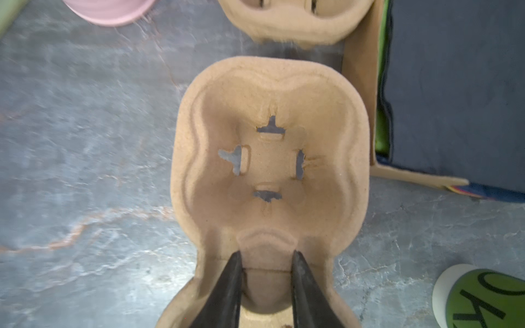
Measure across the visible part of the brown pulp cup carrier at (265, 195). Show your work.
Real size ~ 10.3 cm
Edges: (170, 190), (367, 201)
Apparent size = sqrt((367 - 170)**2 + (201 - 190)**2) = 197 px
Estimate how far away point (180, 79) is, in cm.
16.3
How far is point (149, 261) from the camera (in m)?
0.152
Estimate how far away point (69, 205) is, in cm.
15.3
